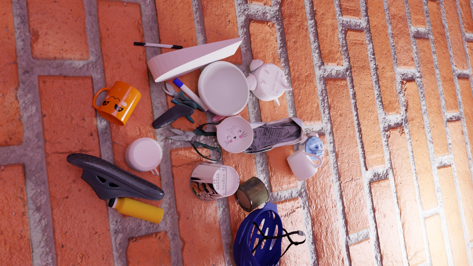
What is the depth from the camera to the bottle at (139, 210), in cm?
92.3
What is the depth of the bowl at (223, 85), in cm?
108.6
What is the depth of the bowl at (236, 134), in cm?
107.4
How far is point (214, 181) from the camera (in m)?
0.95
